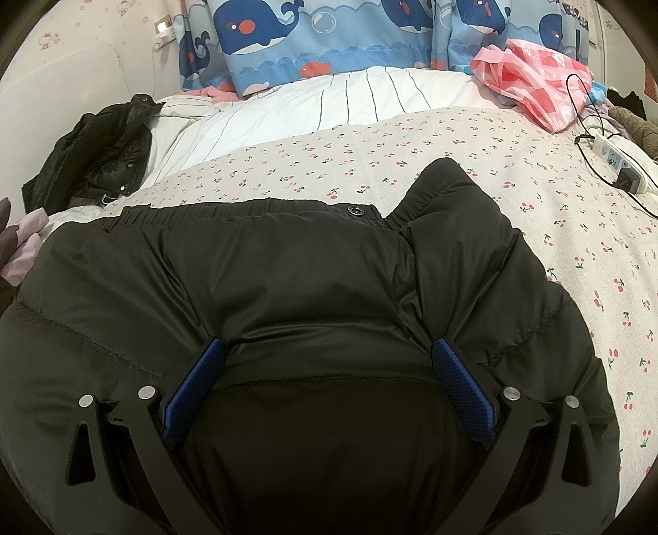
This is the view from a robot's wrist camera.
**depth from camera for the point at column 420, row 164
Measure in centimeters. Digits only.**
26.1

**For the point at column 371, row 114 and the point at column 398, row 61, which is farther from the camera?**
point at column 398, row 61

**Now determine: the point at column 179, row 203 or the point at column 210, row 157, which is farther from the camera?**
point at column 210, row 157

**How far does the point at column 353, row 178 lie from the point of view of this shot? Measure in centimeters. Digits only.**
26.9

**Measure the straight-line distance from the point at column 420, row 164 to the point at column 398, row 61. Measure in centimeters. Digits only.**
68.6

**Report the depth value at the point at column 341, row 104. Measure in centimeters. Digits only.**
45.9

